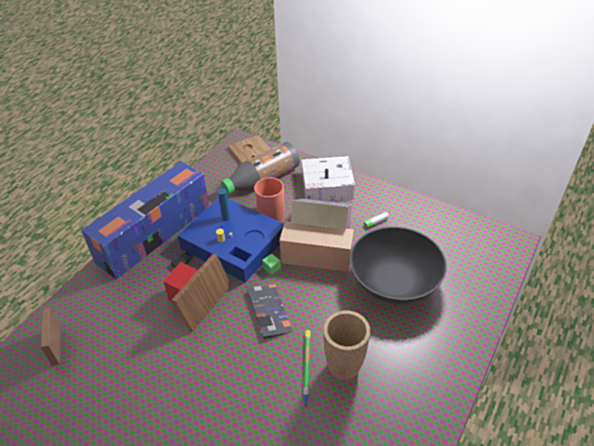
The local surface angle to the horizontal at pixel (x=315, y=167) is 1 degree.
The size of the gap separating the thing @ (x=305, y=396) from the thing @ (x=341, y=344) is 0.029m.
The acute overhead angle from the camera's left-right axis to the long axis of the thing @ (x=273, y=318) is 72 degrees.
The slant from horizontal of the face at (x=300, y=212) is 49 degrees.
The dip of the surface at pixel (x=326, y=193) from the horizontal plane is 90 degrees.
